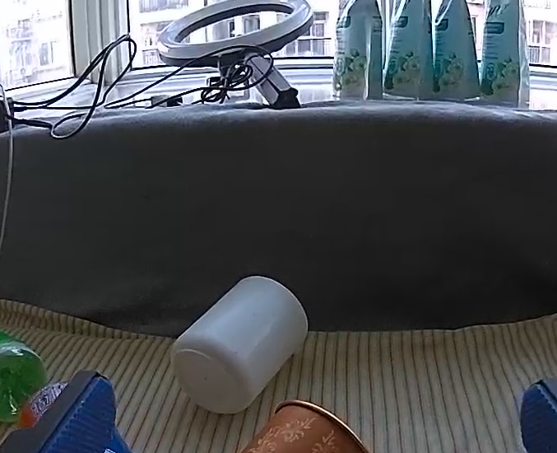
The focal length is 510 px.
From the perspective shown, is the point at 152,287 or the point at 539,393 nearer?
the point at 539,393

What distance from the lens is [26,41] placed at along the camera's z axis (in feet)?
3.177

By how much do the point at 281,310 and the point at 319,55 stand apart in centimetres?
87.5

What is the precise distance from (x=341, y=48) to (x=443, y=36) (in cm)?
12.7

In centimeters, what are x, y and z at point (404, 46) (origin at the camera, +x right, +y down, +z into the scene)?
(15.1, -22.1, 57.9)

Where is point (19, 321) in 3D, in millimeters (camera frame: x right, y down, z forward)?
(-286, 102, 499)

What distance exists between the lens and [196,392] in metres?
0.354

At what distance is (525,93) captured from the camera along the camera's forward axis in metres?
0.566

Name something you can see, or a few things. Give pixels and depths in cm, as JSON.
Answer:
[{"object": "grey cushion", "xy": [270, 203], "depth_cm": 46.0}]

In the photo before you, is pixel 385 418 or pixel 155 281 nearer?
pixel 385 418

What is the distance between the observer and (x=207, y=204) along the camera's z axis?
1.529 feet

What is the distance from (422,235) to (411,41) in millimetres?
264

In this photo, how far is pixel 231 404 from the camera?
1.124ft

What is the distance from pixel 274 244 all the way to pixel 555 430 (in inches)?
15.39

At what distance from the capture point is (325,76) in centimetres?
101.7

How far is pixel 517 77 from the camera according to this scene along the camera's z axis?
1.807 feet

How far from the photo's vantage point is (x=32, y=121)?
505 millimetres

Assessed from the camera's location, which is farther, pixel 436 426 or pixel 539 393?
pixel 436 426
